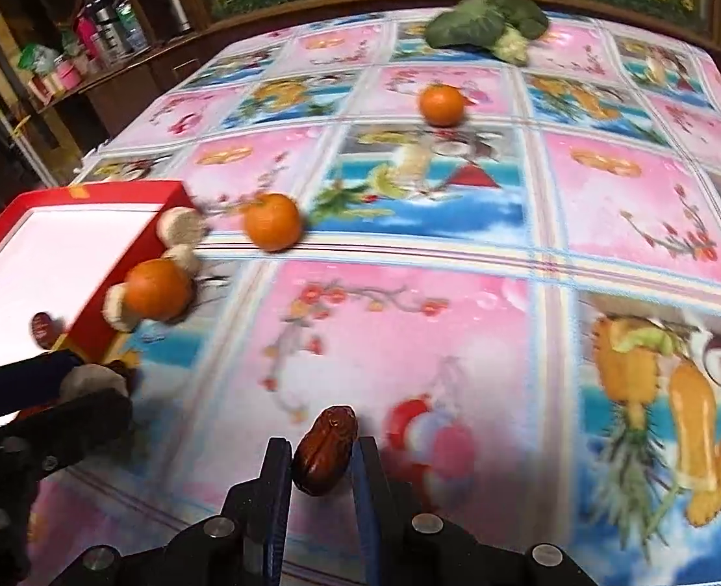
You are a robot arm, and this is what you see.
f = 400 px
Checking: how far is the surface at <170, 434> from my camera right now in centimeters?

15.2

Is the dark red date at <325, 449> in excess of 20 centimetres from the lens?

no

Estimate how far from the lens the surface at <262, 353> is. Give it in centimeters.

17.2

Distance of the surface at <441, 63> from camera < 30 centimetres?

no

i need the depth for the surface at <486, 270>
Give it in centimeters.

18.1

